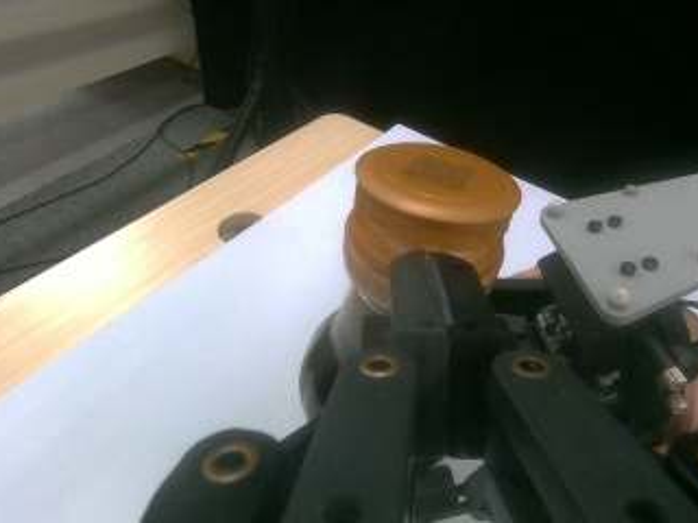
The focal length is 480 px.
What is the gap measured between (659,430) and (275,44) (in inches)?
54.29

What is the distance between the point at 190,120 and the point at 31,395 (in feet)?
5.441

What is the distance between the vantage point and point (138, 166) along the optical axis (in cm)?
160.2

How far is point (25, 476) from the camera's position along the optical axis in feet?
0.950

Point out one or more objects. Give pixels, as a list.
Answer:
- copper cap (432, 219)

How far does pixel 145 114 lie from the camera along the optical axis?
181.4 centimetres

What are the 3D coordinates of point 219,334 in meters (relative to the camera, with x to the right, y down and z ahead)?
(-0.098, 0.056, 0.367)

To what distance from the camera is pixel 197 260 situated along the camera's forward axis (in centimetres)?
44.7

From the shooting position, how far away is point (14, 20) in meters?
1.241

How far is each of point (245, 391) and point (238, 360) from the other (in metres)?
0.026

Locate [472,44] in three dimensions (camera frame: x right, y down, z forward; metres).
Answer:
(0.237, -0.416, 0.890)

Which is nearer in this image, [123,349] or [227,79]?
[123,349]

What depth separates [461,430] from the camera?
81 mm

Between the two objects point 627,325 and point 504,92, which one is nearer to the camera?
point 627,325

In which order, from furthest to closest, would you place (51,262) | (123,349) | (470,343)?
(51,262) → (123,349) → (470,343)

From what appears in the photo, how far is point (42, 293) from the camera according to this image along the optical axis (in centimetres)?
40.7

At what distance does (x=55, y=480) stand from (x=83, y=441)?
0.025 meters

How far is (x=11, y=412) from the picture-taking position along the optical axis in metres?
0.315
